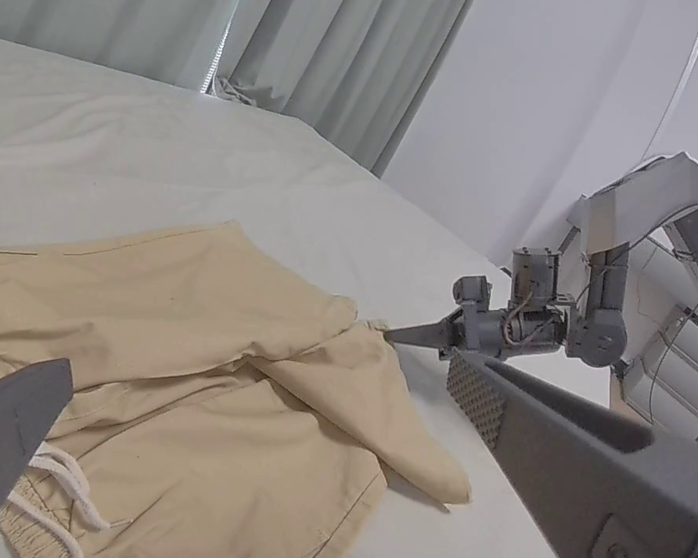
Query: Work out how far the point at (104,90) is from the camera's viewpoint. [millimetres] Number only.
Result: 759
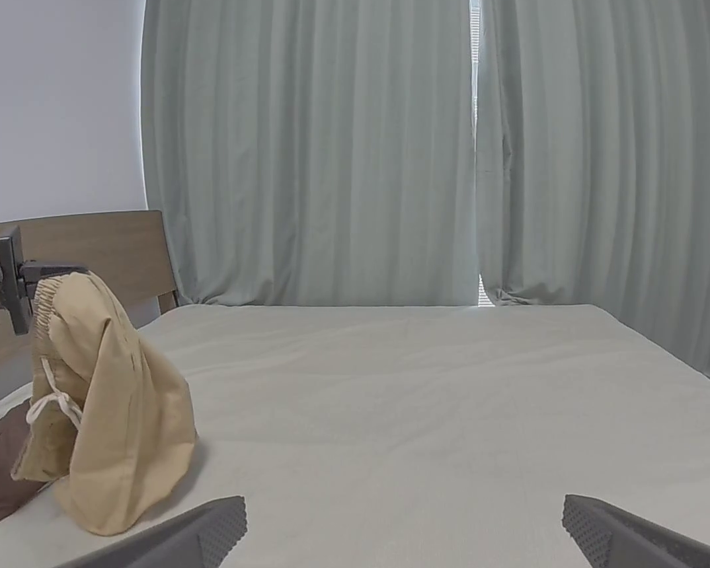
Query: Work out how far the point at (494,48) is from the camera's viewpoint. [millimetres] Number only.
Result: 1168
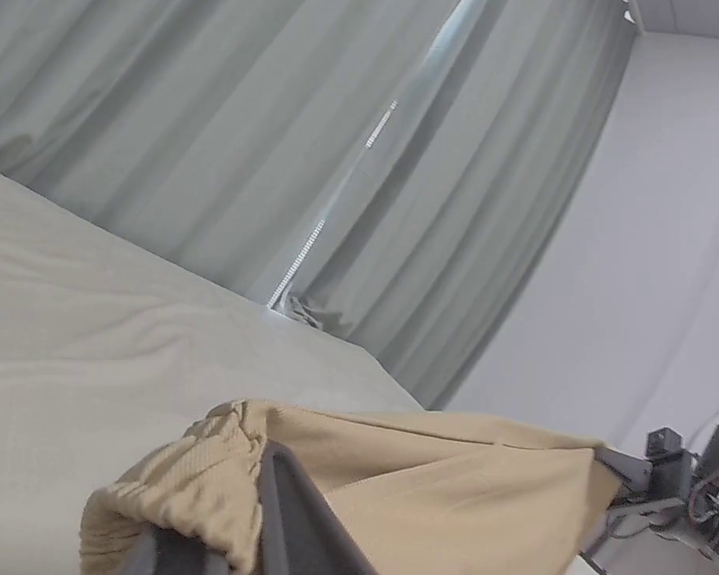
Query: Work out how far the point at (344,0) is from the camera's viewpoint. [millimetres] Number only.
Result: 1046
